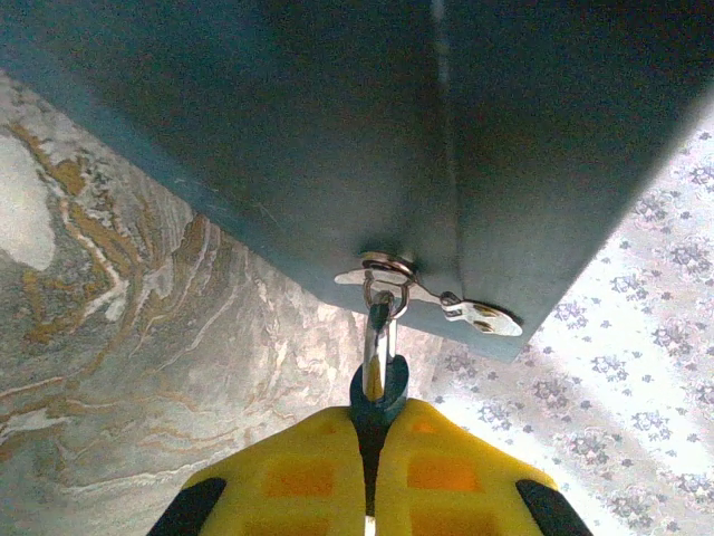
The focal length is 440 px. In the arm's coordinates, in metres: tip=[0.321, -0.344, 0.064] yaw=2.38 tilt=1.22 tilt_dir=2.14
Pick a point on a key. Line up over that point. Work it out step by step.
Key: pixel (379, 374)
Where the gripper would land: (187, 371)
Offset right in the image ≈ 0.003 m
Offset up in the image ≈ 0.018 m
Image right, in the arm's axes = (cos(yaw), sin(yaw)) = (cos(2.38), sin(2.38)) = (-0.724, 0.690)
Image up, in the arm's axes = (-sin(yaw), cos(yaw)) = (-0.690, -0.724)
Move = offset right × image right + offset up × image up = 0.003 × (-0.724, 0.690) + 0.018 × (-0.690, -0.724) = (-0.015, -0.011) m
New position = tip + move = (0.321, -0.344) + (-0.015, -0.011) = (0.306, -0.355) m
Distance to move = √((-0.015)² + (-0.011)²) = 0.019 m
Lined up before the move (within 0.02 m)? 0.019 < 0.02, so yes
